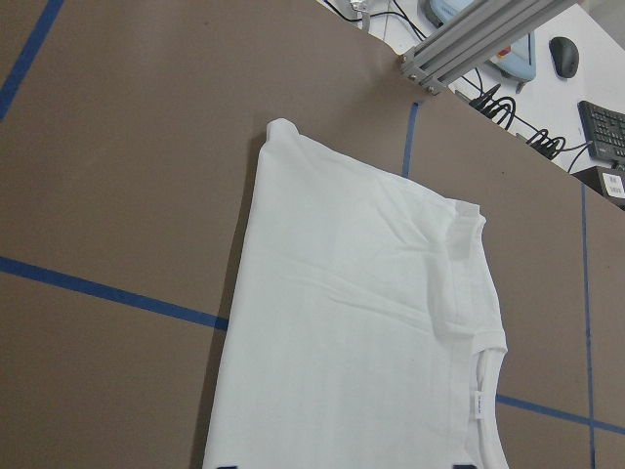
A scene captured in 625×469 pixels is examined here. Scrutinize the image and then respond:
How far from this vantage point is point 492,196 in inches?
25.59

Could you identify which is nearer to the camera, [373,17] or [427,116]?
[427,116]

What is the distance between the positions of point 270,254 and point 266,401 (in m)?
0.13

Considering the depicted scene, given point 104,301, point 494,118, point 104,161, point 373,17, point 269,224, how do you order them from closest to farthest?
point 104,301 → point 104,161 → point 269,224 → point 373,17 → point 494,118

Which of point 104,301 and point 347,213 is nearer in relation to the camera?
point 104,301

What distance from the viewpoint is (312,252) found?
45.9 centimetres

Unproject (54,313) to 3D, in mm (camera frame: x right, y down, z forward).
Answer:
(-187, 55, 328)

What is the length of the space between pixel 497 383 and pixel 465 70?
394 mm

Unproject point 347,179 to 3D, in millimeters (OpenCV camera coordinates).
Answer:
(38, -65, 507)

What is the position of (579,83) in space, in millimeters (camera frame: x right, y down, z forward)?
(667, -385, 1132)

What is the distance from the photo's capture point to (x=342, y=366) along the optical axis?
17.59 inches

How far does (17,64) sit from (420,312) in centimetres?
44.9

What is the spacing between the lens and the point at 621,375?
0.73 metres

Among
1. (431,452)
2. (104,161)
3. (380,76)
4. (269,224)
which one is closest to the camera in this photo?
(104,161)

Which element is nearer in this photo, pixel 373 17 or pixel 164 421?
pixel 164 421

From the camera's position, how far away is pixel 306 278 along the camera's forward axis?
44.8 cm

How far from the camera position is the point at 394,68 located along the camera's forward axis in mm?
595

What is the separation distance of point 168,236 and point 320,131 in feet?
0.69

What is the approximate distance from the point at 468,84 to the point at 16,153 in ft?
2.42

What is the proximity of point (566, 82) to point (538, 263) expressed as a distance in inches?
25.77

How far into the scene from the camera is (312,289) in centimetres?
44.9

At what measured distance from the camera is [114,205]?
368mm

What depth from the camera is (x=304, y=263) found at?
17.76 inches
